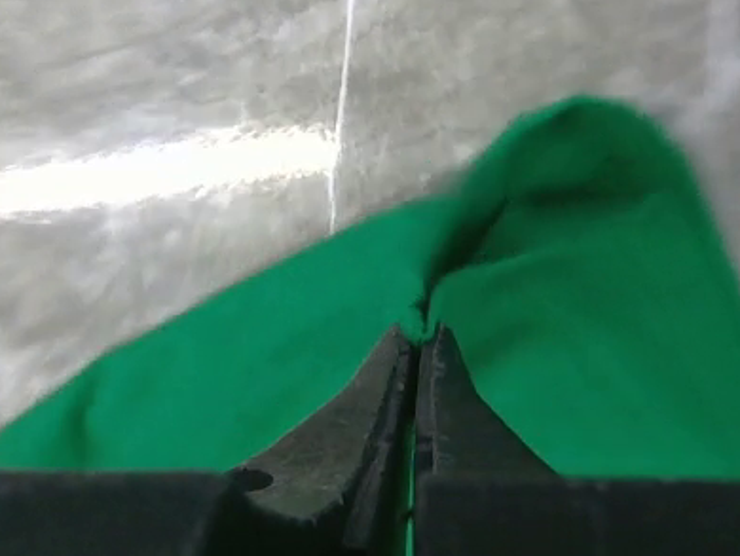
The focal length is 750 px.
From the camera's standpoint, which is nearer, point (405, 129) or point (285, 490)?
point (285, 490)

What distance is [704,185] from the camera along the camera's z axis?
228 millimetres

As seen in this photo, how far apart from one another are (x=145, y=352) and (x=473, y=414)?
0.194 meters

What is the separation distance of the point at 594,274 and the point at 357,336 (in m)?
0.080

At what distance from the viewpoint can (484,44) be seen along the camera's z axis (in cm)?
23.0

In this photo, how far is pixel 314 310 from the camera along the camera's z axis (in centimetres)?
25.2

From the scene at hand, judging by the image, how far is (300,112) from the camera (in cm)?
24.4

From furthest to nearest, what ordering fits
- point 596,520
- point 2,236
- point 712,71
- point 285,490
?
point 2,236
point 712,71
point 285,490
point 596,520

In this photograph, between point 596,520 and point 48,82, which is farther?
point 48,82

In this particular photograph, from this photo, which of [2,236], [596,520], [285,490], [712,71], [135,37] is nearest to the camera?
[596,520]

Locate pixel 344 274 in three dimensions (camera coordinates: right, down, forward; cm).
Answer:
(-0.8, -0.1, 24.8)

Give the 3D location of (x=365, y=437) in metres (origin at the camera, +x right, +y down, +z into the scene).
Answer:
(0.000, 0.019, 0.091)

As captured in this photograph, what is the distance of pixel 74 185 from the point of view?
261 millimetres

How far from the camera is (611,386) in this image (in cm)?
24.0

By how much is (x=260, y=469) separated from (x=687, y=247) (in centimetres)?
19.1

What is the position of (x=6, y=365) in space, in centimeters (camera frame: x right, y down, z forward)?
(-12.8, 3.1, 27.9)

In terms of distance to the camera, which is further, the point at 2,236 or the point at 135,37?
the point at 2,236

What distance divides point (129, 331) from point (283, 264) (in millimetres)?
61

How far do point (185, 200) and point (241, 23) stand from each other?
6.1 cm

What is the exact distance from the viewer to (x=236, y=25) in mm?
242

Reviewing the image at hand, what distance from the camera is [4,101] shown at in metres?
0.259

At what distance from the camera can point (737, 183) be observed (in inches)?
8.91

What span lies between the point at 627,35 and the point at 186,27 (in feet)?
0.461
